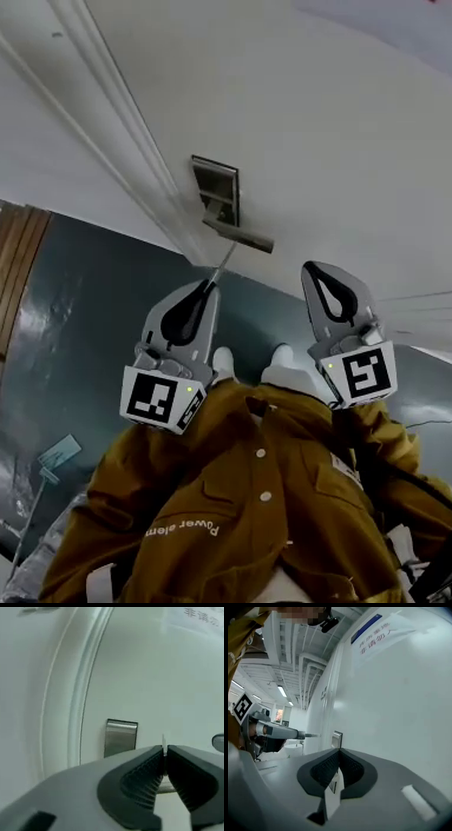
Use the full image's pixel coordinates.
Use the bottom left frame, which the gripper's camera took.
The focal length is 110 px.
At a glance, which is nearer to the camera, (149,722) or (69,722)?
(149,722)

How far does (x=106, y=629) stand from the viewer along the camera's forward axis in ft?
0.842

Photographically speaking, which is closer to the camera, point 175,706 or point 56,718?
point 175,706

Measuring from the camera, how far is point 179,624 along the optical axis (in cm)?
20.9

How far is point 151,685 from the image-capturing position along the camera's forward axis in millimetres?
248

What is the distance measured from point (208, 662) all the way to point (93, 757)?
38.8cm

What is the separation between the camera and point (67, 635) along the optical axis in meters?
0.257

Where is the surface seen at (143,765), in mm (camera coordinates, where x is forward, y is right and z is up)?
(84, 22, -35)

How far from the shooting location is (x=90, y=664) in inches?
10.70

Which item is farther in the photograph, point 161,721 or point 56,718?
point 56,718

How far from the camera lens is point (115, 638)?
0.833ft

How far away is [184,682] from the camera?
8.97 inches

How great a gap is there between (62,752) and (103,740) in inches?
4.18

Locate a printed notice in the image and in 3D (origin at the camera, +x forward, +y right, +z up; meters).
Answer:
(203, 613), at (0.181, 0.261, 0.335)

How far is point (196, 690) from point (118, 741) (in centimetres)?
22.9

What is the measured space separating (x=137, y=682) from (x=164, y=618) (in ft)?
0.694

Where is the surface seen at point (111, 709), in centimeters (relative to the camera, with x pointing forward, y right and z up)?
(27.3, -0.2, 2.2)

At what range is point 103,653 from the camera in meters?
0.264
